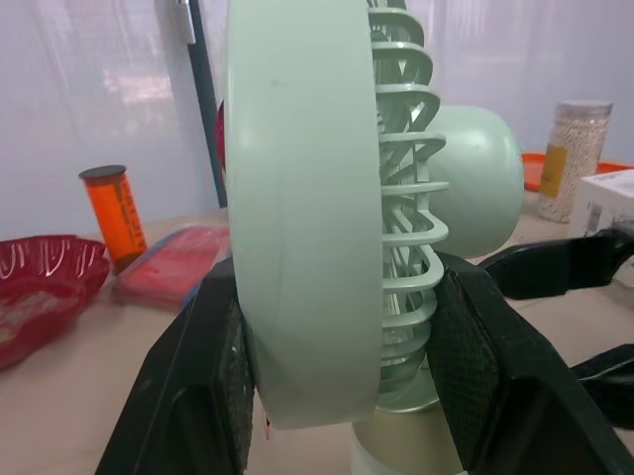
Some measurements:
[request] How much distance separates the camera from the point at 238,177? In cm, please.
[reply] 6.2
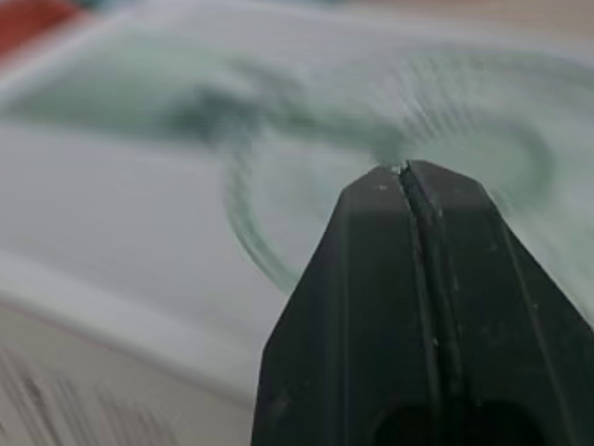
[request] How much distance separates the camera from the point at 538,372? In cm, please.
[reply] 6.0
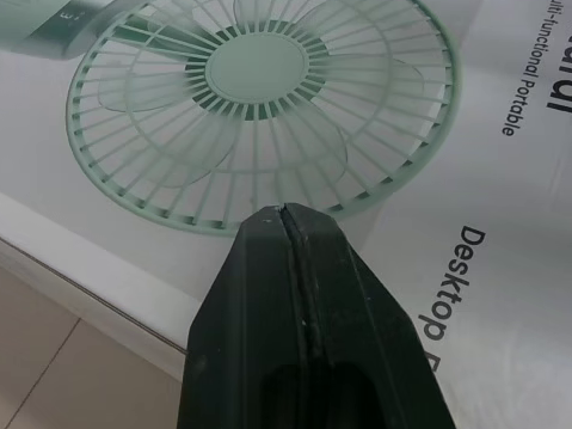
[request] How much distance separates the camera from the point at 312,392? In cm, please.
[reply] 6.2
